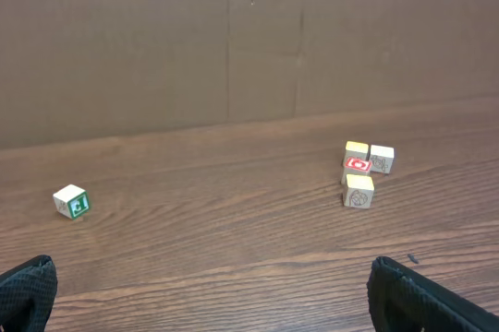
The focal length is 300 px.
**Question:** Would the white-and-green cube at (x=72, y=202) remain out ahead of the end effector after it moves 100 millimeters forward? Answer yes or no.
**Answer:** yes

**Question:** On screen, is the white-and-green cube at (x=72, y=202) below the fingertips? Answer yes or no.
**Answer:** No.

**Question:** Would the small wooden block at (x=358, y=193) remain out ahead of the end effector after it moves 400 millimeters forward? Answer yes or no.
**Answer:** no

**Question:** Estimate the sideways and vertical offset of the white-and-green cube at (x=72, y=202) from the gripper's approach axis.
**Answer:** It's 168 millimeters to the left and 131 millimeters down.

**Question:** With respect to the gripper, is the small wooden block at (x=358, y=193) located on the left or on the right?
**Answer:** Going by the photo, right.

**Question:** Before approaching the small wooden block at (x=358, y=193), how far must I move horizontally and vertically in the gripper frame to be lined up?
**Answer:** To line the gripper up with the small wooden block at (x=358, y=193) in its own frame, it should move 183 millimeters to the right and 117 millimeters down.

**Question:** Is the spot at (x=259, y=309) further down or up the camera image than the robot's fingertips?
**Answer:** The spot at (x=259, y=309) is further down in the camera image.

